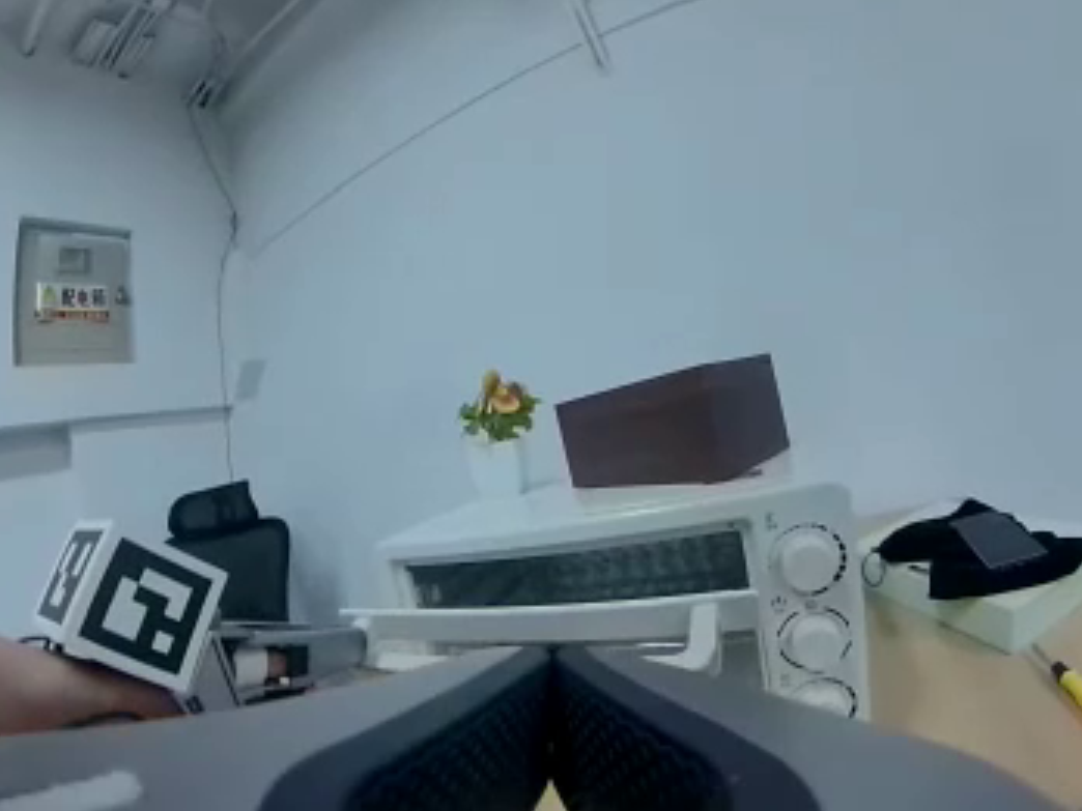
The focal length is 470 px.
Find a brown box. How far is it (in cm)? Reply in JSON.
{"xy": [701, 424], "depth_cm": 37.6}
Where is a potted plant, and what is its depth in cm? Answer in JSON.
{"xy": [502, 414], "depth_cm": 56.2}
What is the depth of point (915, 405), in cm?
90.1
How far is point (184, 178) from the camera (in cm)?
160.1
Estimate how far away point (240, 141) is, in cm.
173.1
